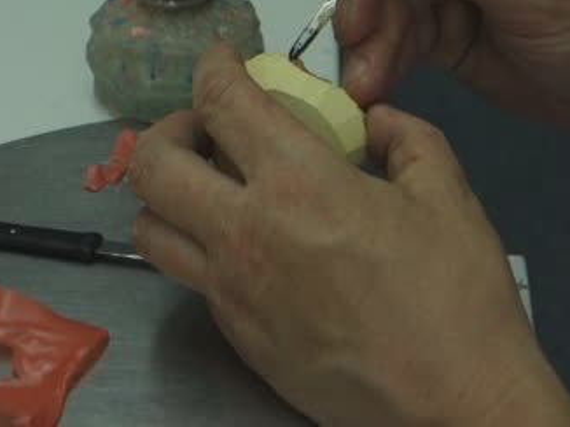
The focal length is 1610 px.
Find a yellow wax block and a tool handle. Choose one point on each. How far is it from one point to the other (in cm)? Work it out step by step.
Yellow wax block: pixel (313, 104), depth ≈ 60.7 cm
Tool handle: pixel (18, 238), depth ≈ 65.7 cm
Difference across the image ≈ 12.8 cm
Depth difference = 65.7 - 60.7 = 5.0 cm
Straight-line distance = √(difference across the image² + depth difference²) = √(12.8² + 5.0²) = 13.7 cm
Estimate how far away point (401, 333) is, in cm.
55.1
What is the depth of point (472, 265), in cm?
55.7
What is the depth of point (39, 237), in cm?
65.7
